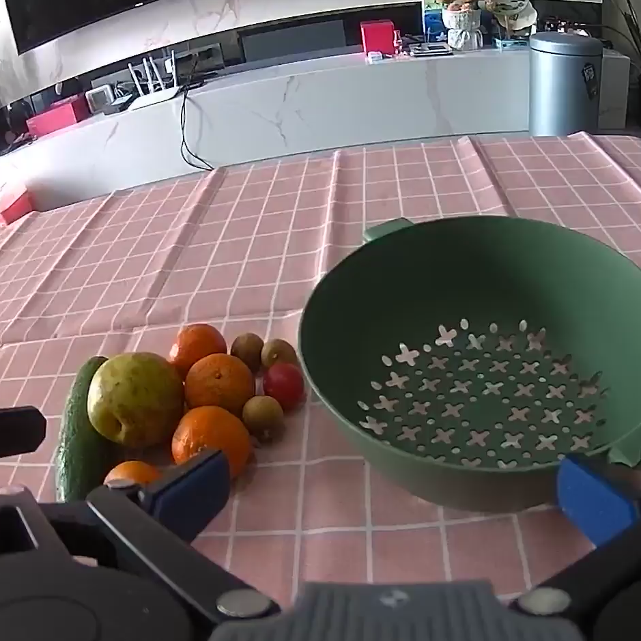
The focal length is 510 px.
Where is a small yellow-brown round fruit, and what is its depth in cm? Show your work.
Location: (265, 420)
Edges: (257, 396), (268, 440)
Span in the image = √((268 − 257)² + (440 − 396)²) = 45 px
Actual span ≈ 2.8 cm
Depth = focal length × actual span / span in the image = 510 × 2.8 / 45 = 31.7 cm
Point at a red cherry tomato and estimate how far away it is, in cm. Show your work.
Location: (284, 383)
Edges: (268, 369), (302, 398)
Span in the image = √((302 − 268)² + (398 − 369)²) = 45 px
Actual span ≈ 2.9 cm
Depth = focal length × actual span / span in the image = 510 × 2.9 / 45 = 32.9 cm
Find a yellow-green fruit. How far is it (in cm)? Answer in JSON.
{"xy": [136, 392], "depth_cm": 27.4}
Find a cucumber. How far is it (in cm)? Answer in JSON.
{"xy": [87, 454], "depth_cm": 26.9}
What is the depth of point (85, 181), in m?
1.726
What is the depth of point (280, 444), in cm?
30.5
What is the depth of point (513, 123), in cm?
174.7
